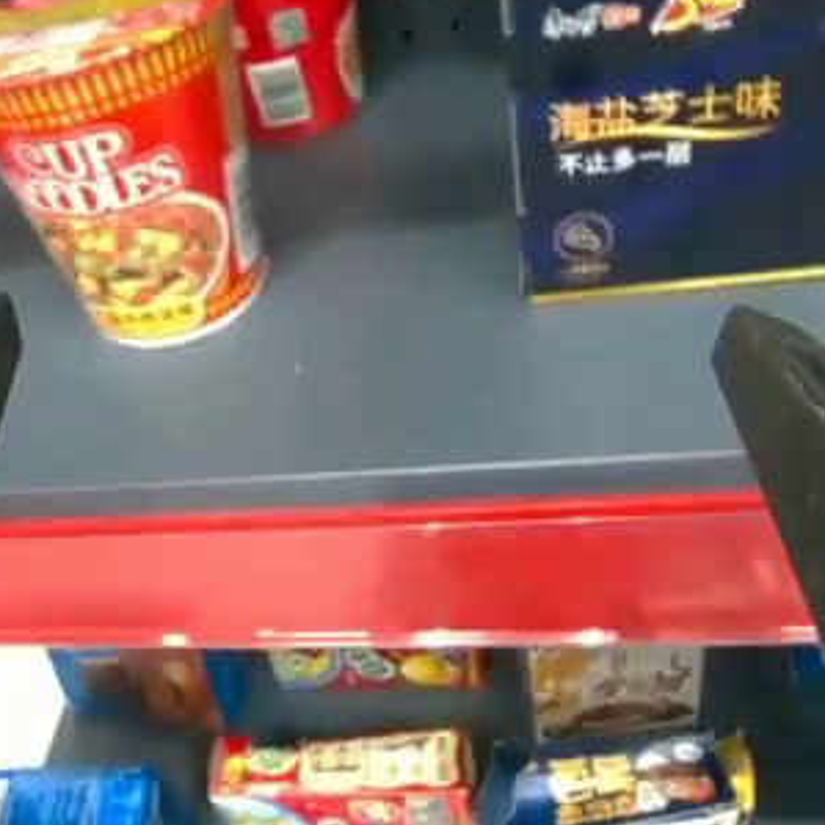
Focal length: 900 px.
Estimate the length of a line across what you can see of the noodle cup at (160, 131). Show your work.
Real span: about 8.1 cm
Endpoints: (28, 218), (240, 79)
Span in the image = sqrt((240 - 28)^2 + (218 - 79)^2) = 254 px
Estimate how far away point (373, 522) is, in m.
0.25
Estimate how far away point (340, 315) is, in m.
0.31
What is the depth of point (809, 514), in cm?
10.2
